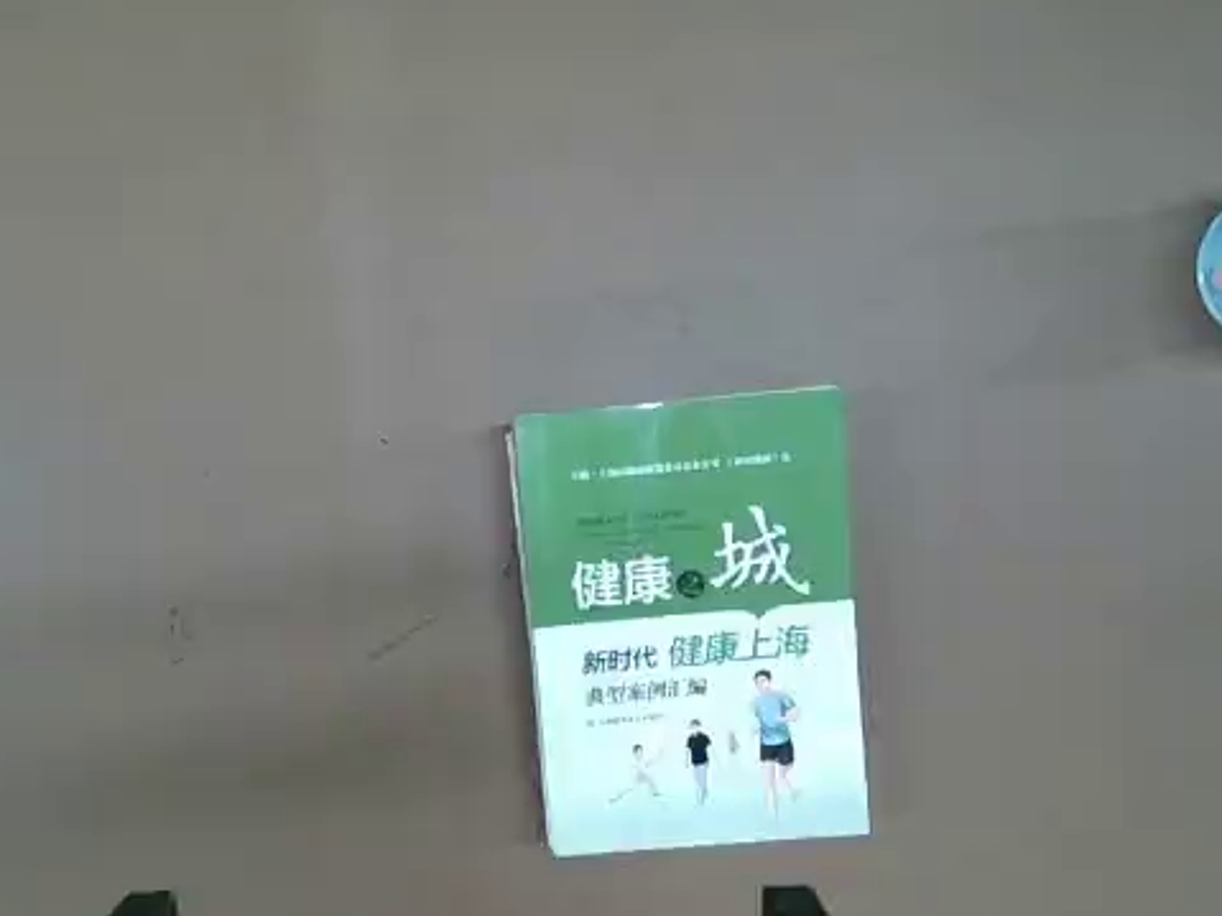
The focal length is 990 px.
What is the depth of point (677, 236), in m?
0.551
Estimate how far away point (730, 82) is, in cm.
54.5
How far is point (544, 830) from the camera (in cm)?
57.6
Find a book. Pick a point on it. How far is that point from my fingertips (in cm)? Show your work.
Where the fingertips would meet: pixel (479, 894), depth ≈ 15.6 cm
Book: pixel (687, 567), depth ≈ 52.3 cm
Forward = object depth - fingertip depth = 52.3 - 15.6 = 36.7 cm
Right of the fingertips ≈ 9.0 cm
Down from the fingertips ≈ -4.4 cm
Distance = √(forward² + right² + down²) = √(36.7² + 9.0² + (-4.4)²) = 38.0 cm
